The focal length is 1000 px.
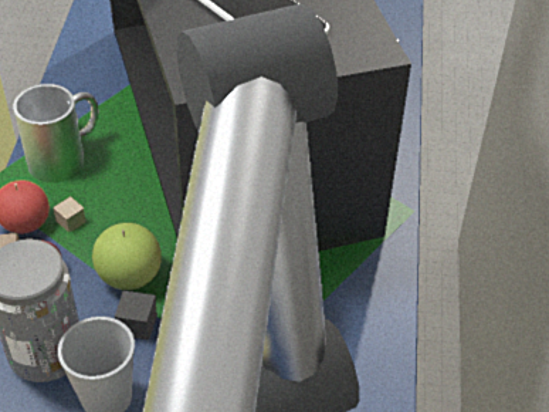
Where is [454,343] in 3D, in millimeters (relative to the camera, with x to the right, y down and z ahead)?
(393, 299, 2158)

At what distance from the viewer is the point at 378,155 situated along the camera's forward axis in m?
1.12

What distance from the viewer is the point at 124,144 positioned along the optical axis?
133.6 cm

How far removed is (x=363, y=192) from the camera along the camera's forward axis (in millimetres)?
1160

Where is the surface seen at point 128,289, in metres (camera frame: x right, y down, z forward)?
(-0.166, 0.095, 1.152)

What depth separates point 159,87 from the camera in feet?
4.56

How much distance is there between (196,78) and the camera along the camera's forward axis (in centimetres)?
76.7

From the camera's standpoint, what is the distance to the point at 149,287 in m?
1.18

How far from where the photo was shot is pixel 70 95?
124.6cm

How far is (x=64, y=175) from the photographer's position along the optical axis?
50.51 inches
